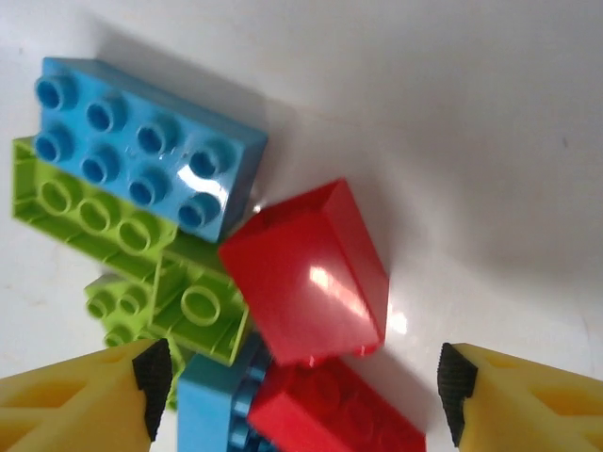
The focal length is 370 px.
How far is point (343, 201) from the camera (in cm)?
10.2
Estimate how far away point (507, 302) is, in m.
0.11
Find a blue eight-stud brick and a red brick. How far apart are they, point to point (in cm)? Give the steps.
Blue eight-stud brick: at (141, 141), depth ≈ 9.9 cm
Red brick: at (306, 273), depth ≈ 9.1 cm
Gap in the image plane ≈ 5.6 cm
Depth gap = 9.9 - 9.1 = 0.8 cm
Distance = sqrt(gap in the image plane^2 + depth gap^2) = sqrt(5.6^2 + 0.8^2) = 5.7 cm
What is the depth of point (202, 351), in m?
0.12
